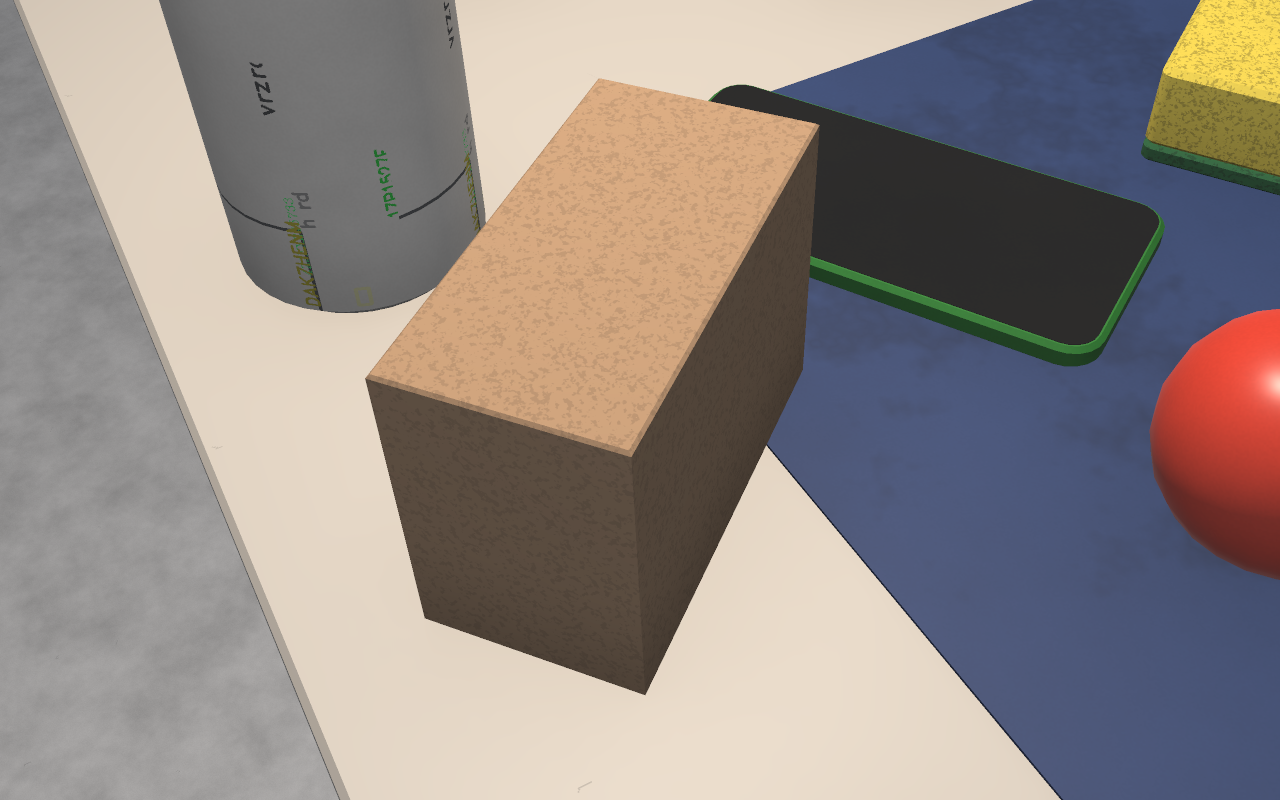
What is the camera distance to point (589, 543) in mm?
295

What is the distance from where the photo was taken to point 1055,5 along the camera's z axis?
0.535 metres

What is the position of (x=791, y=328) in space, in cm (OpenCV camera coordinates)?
(4.0, -1.9, 37.3)

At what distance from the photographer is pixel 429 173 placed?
40.0 cm

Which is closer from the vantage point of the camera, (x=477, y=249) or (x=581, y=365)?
(x=581, y=365)

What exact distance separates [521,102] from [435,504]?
0.772 ft

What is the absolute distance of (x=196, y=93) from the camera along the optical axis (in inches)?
14.99

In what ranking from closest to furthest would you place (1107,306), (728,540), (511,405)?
(511,405) → (728,540) → (1107,306)

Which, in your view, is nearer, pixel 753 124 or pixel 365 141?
pixel 753 124

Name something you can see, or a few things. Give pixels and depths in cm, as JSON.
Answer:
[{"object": "box", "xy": [602, 378], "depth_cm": 28.3}]

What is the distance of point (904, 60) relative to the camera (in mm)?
513

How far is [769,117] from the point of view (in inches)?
13.52

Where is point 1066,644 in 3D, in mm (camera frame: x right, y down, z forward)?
(102, 59, 336)

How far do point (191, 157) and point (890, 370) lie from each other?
25.5cm

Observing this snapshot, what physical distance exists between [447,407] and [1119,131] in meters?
0.297

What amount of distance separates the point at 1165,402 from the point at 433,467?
175 millimetres

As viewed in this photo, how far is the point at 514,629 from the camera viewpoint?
332 mm

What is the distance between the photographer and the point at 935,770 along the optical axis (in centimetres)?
31.5
